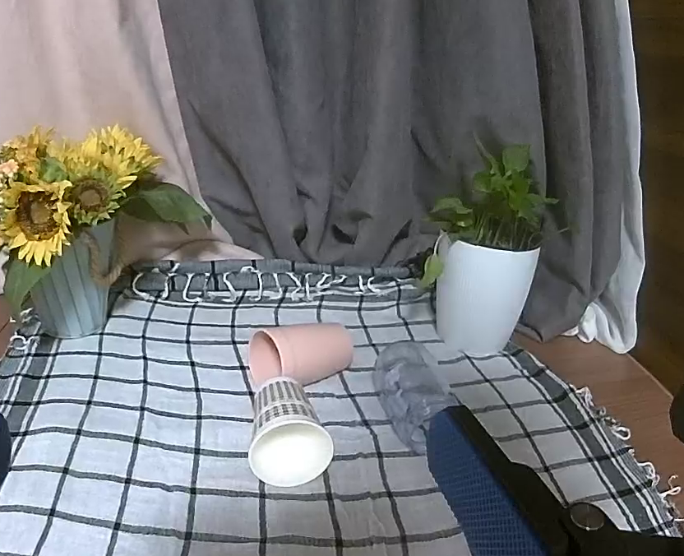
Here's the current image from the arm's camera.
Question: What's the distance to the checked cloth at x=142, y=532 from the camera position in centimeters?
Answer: 34.7 centimetres

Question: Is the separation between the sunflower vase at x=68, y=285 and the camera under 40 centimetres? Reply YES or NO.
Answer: NO

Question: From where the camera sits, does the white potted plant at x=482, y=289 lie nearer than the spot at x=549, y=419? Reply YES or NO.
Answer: NO

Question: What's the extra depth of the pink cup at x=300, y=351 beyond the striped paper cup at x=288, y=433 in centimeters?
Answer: 12.9 centimetres

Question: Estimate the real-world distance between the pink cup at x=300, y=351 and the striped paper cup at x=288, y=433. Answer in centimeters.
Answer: 13.9 centimetres

